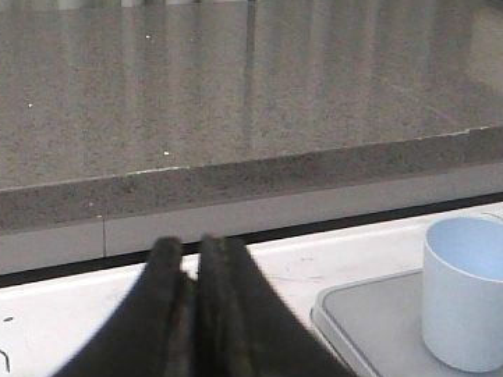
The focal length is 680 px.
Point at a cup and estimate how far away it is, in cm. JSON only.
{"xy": [498, 281], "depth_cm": 41.2}
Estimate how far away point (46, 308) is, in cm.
57.5
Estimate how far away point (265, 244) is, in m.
0.67
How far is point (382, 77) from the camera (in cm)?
84.8
